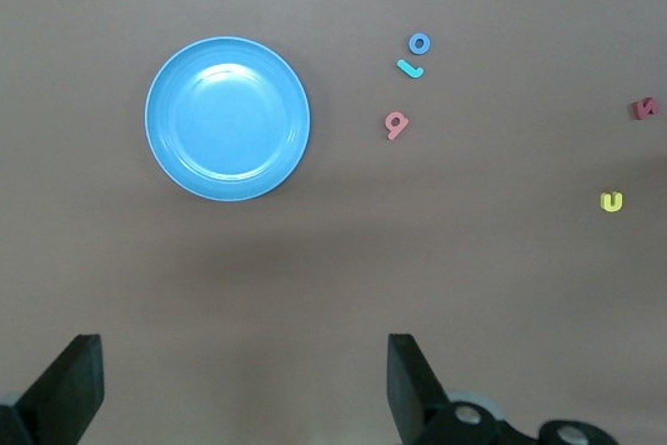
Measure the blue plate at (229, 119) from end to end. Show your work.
Actual span ≈ 19.9 cm
Endpoints: (227, 36), (227, 201)
Apparent span = 201 - 36 = 165 px
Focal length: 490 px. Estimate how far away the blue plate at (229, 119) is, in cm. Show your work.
Depth = focal length × actual span / apparent span = 490 × 19.9 / 165 = 59.1 cm
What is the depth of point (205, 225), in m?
0.628
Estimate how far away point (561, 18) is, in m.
0.581
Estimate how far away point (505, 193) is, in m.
0.619
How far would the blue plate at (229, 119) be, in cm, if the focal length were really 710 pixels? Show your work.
Depth = focal length × actual span / apparent span = 710 × 19.9 / 165 = 85.6 cm
